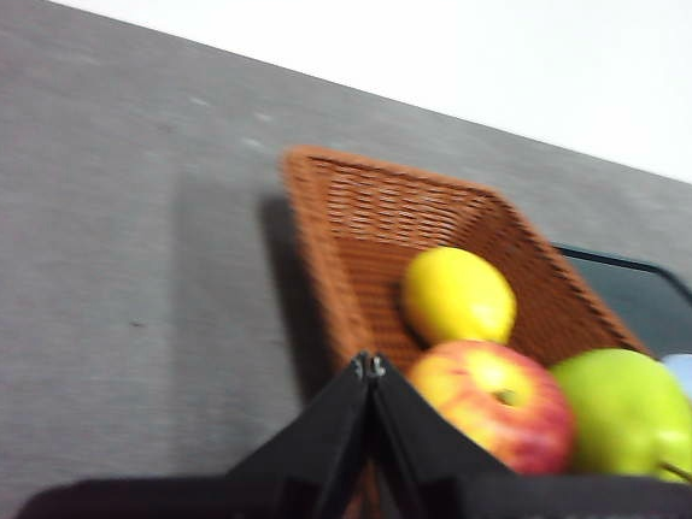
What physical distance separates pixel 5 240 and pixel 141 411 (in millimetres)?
133

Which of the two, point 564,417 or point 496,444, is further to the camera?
point 564,417

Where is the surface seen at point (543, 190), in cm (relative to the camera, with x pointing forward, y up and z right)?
(70.0, 8.9, 25.5)

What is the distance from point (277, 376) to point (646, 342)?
0.34 meters

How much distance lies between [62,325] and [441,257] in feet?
0.68

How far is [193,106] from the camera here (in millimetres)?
532

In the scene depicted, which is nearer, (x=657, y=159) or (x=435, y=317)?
(x=435, y=317)

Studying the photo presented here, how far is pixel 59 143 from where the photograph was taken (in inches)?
15.68

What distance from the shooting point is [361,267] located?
382 mm

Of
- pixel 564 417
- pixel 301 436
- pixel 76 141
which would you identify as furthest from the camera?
pixel 76 141

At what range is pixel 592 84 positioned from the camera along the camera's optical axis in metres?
0.87

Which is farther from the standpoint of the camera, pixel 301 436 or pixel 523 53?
pixel 523 53

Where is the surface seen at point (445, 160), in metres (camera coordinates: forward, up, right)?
(0.663, 0.121, 0.121)

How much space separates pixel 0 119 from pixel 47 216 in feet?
0.39

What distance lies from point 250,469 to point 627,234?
69.8cm

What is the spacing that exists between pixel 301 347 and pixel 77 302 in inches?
4.62

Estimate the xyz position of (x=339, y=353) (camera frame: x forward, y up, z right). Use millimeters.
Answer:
(237, -41, -3)

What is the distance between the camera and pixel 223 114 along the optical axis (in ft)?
1.78

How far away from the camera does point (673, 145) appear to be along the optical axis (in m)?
0.97

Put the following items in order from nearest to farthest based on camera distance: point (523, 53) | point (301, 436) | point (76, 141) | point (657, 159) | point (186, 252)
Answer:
1. point (301, 436)
2. point (186, 252)
3. point (76, 141)
4. point (523, 53)
5. point (657, 159)

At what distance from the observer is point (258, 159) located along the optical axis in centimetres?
48.8

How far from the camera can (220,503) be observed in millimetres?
54

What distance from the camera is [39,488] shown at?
8.11 inches
